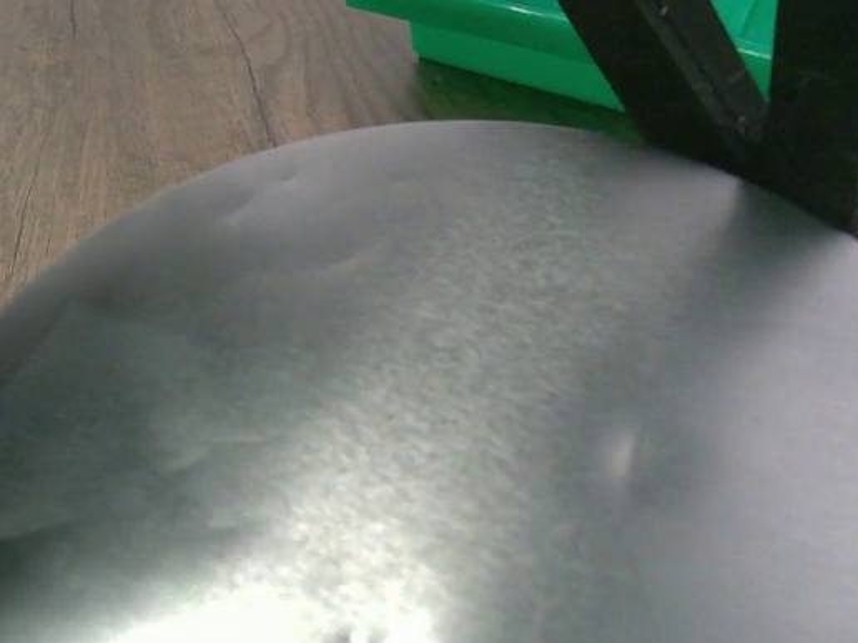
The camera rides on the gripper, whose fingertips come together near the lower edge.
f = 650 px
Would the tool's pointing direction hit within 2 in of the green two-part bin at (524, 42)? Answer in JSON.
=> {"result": false}
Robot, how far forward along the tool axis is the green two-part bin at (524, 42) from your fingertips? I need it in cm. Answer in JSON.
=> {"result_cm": 16.2}
